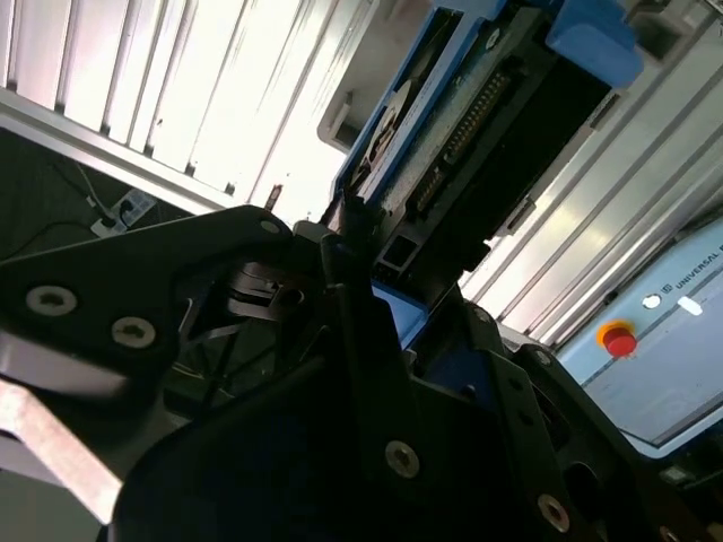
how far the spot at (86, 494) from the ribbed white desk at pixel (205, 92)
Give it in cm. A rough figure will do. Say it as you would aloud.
thirty-eight centimetres

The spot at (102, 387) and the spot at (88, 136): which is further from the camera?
the spot at (88, 136)

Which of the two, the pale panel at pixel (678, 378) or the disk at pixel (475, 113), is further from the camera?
the pale panel

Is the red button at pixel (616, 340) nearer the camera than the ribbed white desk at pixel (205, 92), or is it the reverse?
the ribbed white desk

